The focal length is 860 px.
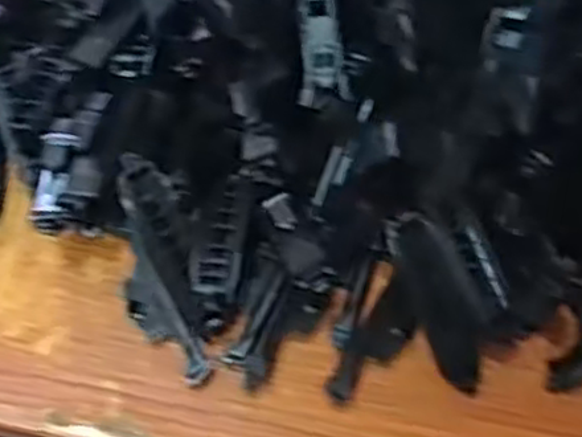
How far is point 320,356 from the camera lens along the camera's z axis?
380mm

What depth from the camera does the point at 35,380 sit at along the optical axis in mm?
370

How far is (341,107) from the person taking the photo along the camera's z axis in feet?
1.139

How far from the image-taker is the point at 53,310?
0.381 m

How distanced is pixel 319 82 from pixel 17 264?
161 mm

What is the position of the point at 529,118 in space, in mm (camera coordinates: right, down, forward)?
(93, -39, 332)

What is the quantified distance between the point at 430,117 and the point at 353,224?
0.184ft

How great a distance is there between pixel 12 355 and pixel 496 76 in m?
0.232

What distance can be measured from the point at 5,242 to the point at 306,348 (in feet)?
0.469

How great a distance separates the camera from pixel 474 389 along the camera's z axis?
37.6 cm

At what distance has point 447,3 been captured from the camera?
347 millimetres

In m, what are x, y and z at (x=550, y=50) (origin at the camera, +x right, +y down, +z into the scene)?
(0.102, -0.065, 0.332)

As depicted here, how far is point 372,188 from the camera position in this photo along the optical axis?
0.370 m

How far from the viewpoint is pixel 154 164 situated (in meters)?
0.371

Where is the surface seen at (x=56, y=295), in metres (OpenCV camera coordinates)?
(-0.102, 0.033, 0.383)

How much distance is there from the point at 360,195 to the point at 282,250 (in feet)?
0.134

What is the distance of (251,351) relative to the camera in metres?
0.365
